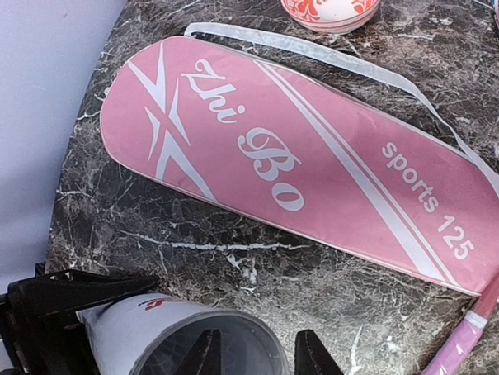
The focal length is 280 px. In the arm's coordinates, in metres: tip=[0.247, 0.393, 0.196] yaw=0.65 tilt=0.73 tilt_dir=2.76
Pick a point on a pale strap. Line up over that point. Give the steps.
Pale strap: pixel (294, 45)
Spot straight below the gripper: (336, 280)
Error right in the image ≈ -0.030 m
Error up in the image ≈ 0.268 m
Image right, in the arm's axes = (cos(yaw), sin(yaw)) = (cos(0.65), sin(0.65)) = (0.796, 0.605)
Image up, in the arm's axes = (-sin(yaw), cos(yaw)) = (-0.605, 0.796)
Move = error right × image right + error up × image up = -0.030 × (0.796, 0.605) + 0.268 × (-0.605, 0.796) = (-0.186, 0.195) m
Goal = tip + move = (0.247, 0.393) + (-0.186, 0.195) = (0.061, 0.588) m
Length of the move = √((-0.186)² + 0.195²) = 0.269 m
Lined up to begin with (within 0.02 m)? 0.269 ≥ 0.02, so no
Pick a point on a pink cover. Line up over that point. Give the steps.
Pink cover: pixel (213, 121)
Spot straight below the gripper: (336, 280)
Error right in the image ≈ -0.141 m
Error up in the image ≈ 0.186 m
Image right, in the arm's axes = (cos(yaw), sin(yaw)) = (cos(0.65), sin(0.65)) = (0.796, 0.605)
Image up, in the arm's axes = (-sin(yaw), cos(yaw)) = (-0.605, 0.796)
Move = error right × image right + error up × image up = -0.141 × (0.796, 0.605) + 0.186 × (-0.605, 0.796) = (-0.225, 0.063) m
Goal = tip + move = (0.247, 0.393) + (-0.225, 0.063) = (0.022, 0.456) m
Length of the move = √((-0.225)² + 0.063²) = 0.234 m
Lined up to begin with (within 0.02 m)? 0.234 ≥ 0.02, so no
